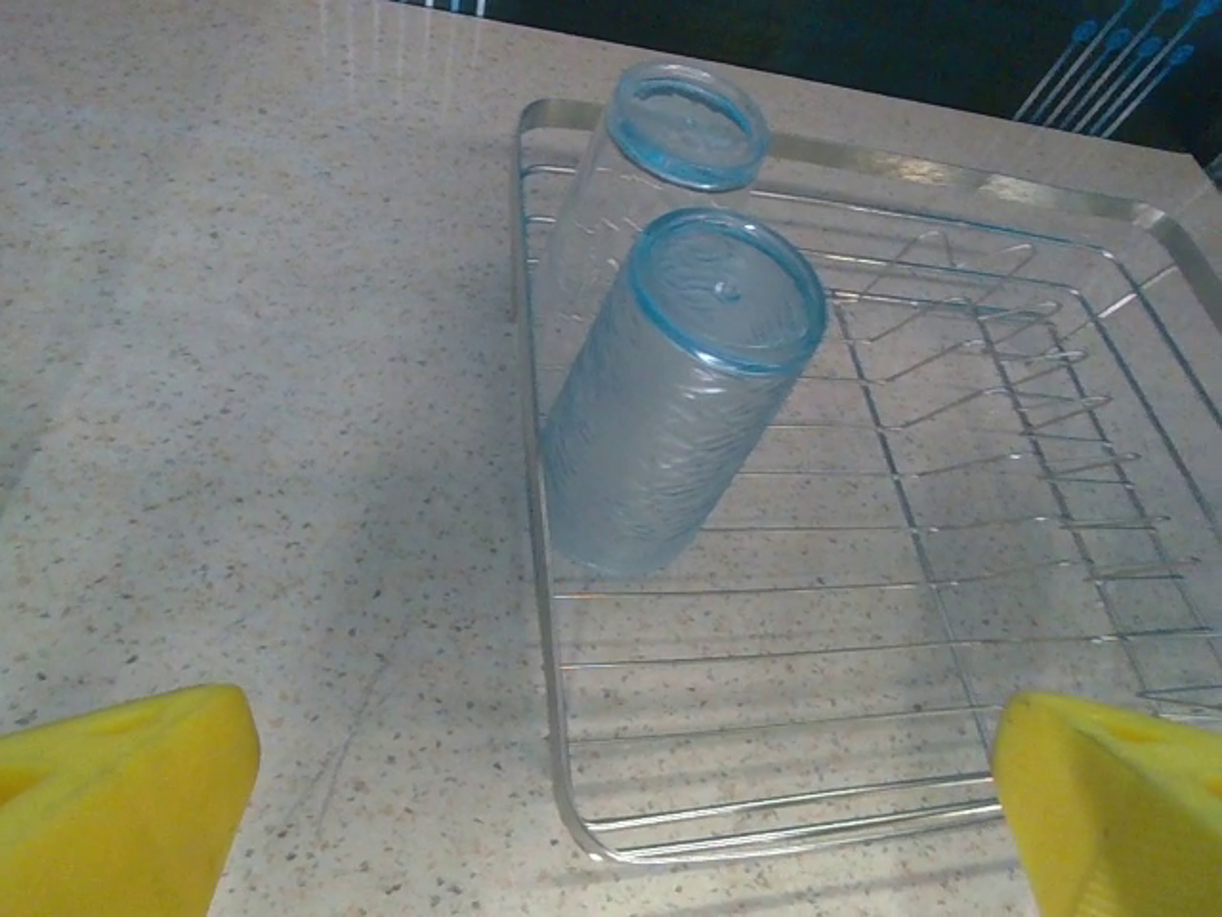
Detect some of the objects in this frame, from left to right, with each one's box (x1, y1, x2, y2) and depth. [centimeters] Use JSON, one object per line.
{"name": "metal wire dish rack", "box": [512, 99, 1222, 864], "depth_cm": 44.8}
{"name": "clear drinking glass", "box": [533, 61, 769, 315], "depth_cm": 26.1}
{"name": "clear drinking glass", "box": [542, 208, 827, 577], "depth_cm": 22.0}

